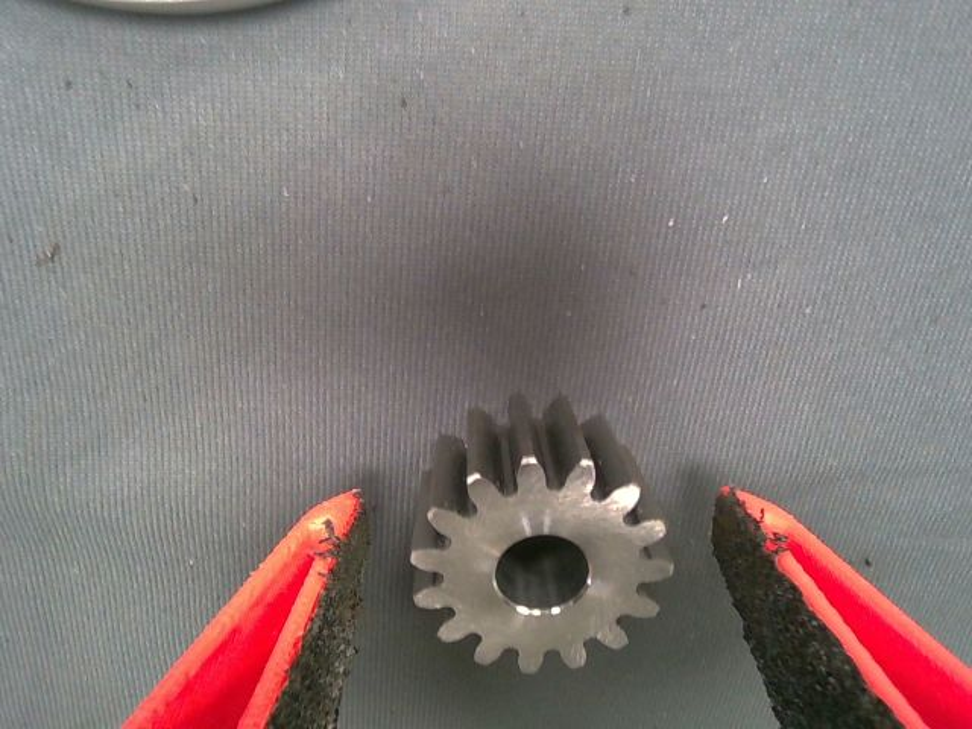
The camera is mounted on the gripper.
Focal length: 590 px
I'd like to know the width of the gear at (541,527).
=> Roughly 4.2cm.
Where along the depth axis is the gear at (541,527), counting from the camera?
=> Estimated at 9.5cm.
